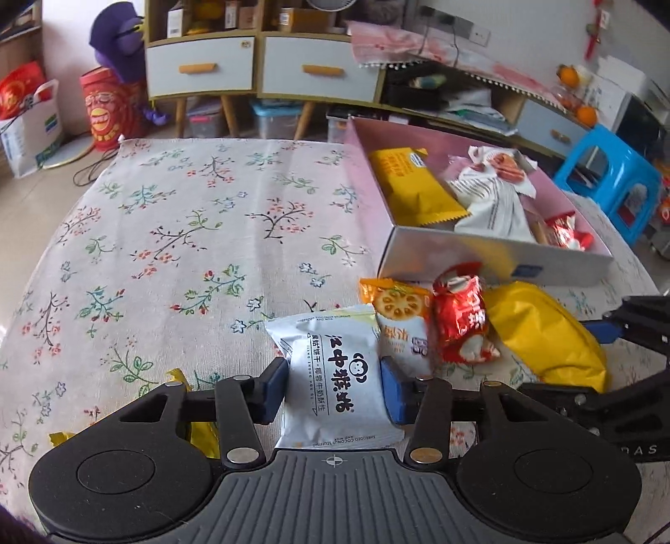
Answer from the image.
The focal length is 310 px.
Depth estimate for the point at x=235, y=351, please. around 16.9 cm
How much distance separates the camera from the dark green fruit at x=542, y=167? I can't find the dark green fruit in this picture.
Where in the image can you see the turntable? I can't find the turntable in this picture.
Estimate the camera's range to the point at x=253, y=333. around 17.9 cm
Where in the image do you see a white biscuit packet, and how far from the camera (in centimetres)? x=335, y=377, 14.0 cm
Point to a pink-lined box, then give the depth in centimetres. x=482, y=255, 20.0 cm
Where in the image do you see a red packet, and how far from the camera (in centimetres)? x=461, y=322, 17.6 cm
